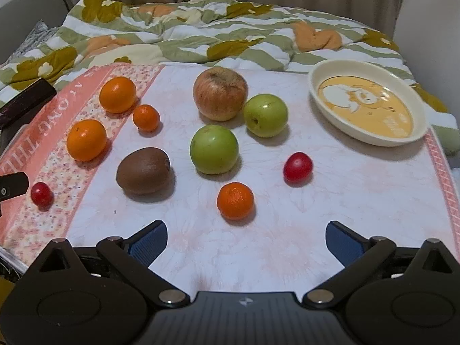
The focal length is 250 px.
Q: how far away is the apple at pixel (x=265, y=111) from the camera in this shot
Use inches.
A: approximately 11.2 in
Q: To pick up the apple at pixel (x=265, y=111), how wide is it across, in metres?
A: approximately 0.052 m
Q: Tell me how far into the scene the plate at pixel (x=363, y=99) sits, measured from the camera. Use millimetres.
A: approximately 364 mm
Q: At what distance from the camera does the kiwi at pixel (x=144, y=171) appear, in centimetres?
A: approximately 23.9 cm
